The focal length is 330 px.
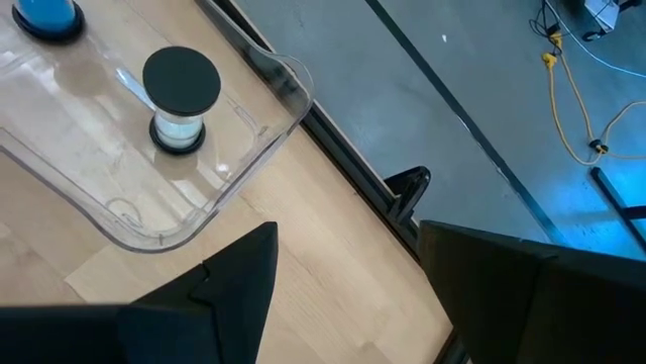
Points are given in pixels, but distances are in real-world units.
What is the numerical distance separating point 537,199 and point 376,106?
1.128m

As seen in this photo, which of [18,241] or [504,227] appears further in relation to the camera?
[504,227]

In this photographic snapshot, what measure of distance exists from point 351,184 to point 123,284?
0.230m

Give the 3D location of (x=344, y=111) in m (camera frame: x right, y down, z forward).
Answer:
(0.098, -0.302, 1.439)

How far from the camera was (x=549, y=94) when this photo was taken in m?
2.139

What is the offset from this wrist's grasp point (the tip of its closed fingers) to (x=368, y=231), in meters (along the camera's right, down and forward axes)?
(0.041, 0.037, 0.252)

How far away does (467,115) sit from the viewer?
1.762m

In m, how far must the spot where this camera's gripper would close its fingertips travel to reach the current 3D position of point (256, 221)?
0.217

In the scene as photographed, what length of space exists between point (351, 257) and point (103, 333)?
32.3 cm

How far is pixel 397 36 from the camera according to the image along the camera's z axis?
5.492 feet

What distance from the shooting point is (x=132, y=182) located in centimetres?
27.6

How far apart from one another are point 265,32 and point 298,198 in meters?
1.225

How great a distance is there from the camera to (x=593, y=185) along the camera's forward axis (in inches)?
84.39

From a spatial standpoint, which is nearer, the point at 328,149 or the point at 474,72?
the point at 328,149

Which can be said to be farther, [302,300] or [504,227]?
[504,227]

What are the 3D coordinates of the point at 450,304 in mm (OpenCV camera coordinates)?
(34, 33, 88)

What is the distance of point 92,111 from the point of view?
27.4 centimetres

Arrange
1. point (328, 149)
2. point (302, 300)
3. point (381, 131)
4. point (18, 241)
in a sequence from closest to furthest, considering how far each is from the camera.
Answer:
point (18, 241) → point (302, 300) → point (328, 149) → point (381, 131)

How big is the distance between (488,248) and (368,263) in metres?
0.287

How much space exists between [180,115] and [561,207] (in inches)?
91.09

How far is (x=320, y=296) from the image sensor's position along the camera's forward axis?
0.323 metres

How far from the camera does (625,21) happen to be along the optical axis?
2844 millimetres

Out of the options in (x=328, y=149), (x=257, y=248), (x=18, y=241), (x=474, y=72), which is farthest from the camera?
(x=474, y=72)

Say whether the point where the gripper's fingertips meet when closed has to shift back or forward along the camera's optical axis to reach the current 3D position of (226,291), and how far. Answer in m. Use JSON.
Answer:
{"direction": "back", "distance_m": 0.046}

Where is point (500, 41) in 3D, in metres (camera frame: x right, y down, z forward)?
(1.118, -0.866, 2.035)

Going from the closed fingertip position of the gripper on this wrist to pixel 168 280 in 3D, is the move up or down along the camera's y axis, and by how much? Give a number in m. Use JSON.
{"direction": "down", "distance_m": 0.064}

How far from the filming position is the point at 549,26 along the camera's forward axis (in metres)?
2.294
